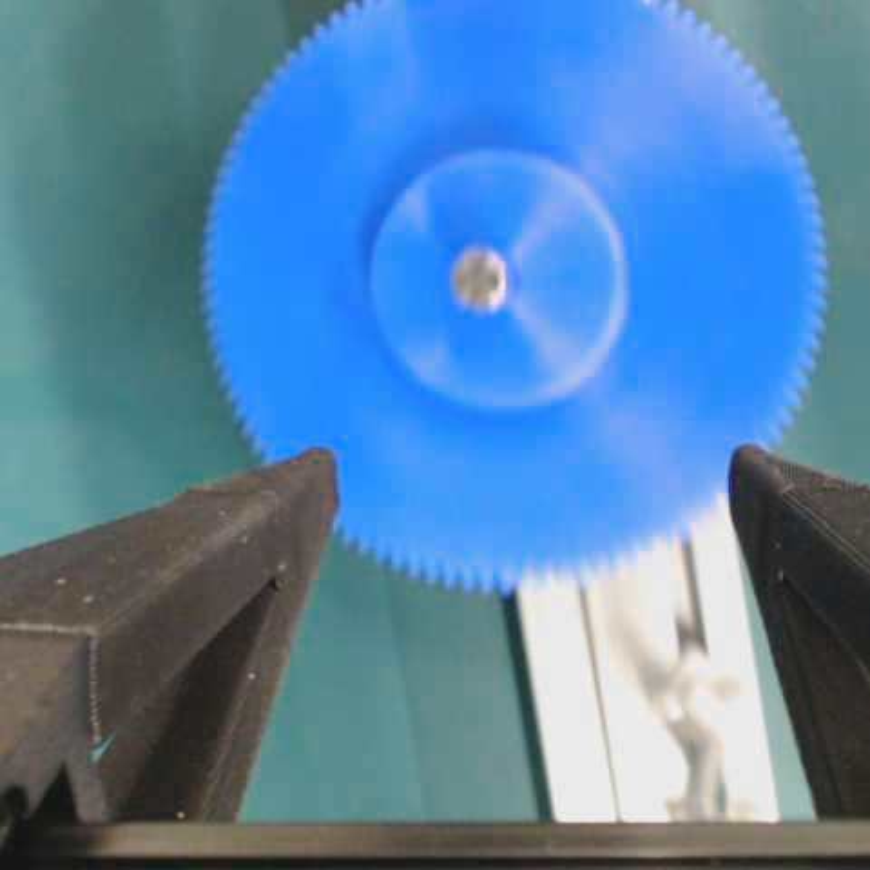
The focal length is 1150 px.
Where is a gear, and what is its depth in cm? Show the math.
Position in the image: (517, 263)
Endpoints: (207, 295), (821, 295)
Span in the image = 821 - 207 = 614 px
Physical span ≈ 15.3 cm
Distance = focal length × physical span / span in the image = 1150 × 15.3 / 614 = 28.7 cm
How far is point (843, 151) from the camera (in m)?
0.320
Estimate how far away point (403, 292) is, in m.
0.277
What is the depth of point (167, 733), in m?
0.130
